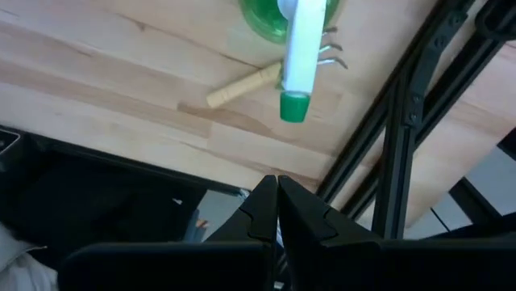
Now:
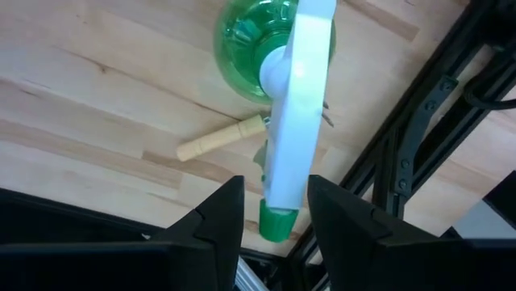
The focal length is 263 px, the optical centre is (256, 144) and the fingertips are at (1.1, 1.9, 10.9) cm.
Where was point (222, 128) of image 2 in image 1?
[246, 77]
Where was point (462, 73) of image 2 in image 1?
[472, 7]
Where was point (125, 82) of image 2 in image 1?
[161, 38]
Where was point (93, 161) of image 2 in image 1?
[135, 113]
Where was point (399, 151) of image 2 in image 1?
[409, 87]
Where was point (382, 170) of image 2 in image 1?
[393, 109]
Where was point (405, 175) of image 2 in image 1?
[416, 108]
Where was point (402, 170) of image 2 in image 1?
[413, 104]
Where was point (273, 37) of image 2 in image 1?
out of view
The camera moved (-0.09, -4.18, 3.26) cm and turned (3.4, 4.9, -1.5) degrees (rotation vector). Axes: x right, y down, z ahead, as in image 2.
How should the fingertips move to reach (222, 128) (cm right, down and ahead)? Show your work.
Same point in image 1: (246, 77)
Lens distortion: small
Without the rotation = (246, 77) rotated by (-3.4, -4.9, 1.5) degrees = (225, 92)
Disparity in y = 92 - 128 = -36 px
Pixels from centre = 92 - 144 = -52 px
Depth = (focal length × move down - pixels from centre × move ahead) / disparity = (263 × (-4.18) - (-52) × 3.26) / (-36) = (-1099.34 - (-169.52)) / (-36) = -929.82 / (-36) = 25.8 cm
Right of the camera = (x - centre x) × depth / focal length = (222 - 256) × 25.8 / 263 = -3.3 cm
Down from the camera = (y - centre y) × depth / focal length = (128 - 144) × 25.8 / 263 = -1.6 cm
Offset = (right, down, depth) - fingertips = (-3.3, -1.6, 25.8) - (1.1, 1.9, 10.9) = (-4.4, -3.5, 14.9) cm
Between the fingers? no
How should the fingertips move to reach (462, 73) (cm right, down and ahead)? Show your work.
Same point in image 1: (472, 7)
Lens distortion: small
Without the rotation = (472, 7) rotated by (-3.4, -4.9, 1.5) degrees = (435, 39)
Disparity in y = 39 - 73 = -34 px
Pixels from centre = 39 - 144 = -105 px
Depth = (focal length × move down - pixels from centre × move ahead) / disparity = (263 × (-4.18) - (-105) × 3.26) / (-34) = (-1099.34 - (-342.3)) / (-34) = -757.04 / (-34) = 22.3 cm
Right of the camera ≈ 17.7 cm
Down from the camera ≈ -6.0 cm
Offset = (right, down, depth) - fingertips = (17.7, -6.0, 22.3) - (1.1, 1.9, 10.9) = (16.6, -7.9, 11.4) cm
Between the fingers? no
